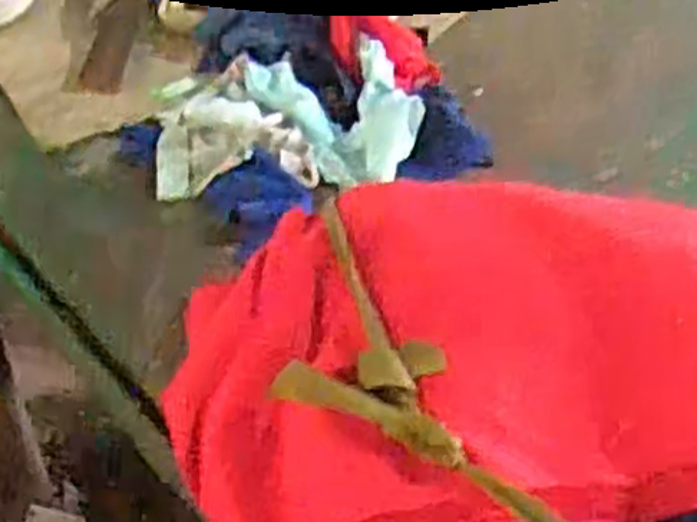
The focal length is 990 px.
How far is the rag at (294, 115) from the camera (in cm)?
89.8
